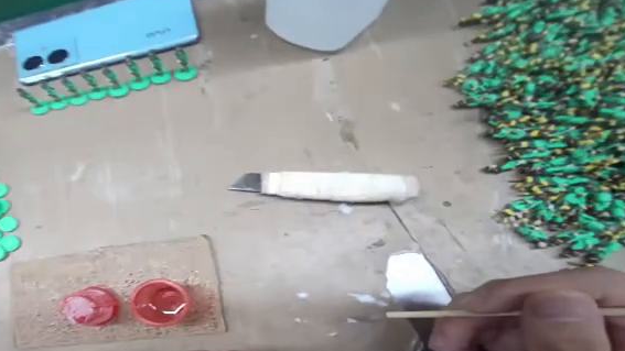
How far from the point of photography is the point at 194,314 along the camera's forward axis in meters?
0.20

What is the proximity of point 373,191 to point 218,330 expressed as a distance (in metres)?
0.15

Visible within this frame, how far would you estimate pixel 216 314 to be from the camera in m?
0.21

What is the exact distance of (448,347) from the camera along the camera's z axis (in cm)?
18.9

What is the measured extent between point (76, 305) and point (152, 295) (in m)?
0.05

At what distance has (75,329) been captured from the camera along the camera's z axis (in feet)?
0.59

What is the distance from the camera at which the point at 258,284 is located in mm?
227

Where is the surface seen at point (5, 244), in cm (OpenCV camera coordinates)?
(-22.6, 5.9, 20.1)

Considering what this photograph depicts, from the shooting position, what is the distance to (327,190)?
0.26 m

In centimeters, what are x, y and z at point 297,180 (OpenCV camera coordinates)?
(-0.9, 0.3, 25.9)

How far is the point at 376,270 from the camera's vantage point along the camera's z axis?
0.25m

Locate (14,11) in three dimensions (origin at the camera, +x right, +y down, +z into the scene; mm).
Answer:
(-280, -225, 318)

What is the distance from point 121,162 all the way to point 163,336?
17.9 cm

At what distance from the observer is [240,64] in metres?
0.31

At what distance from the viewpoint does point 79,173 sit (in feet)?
0.81
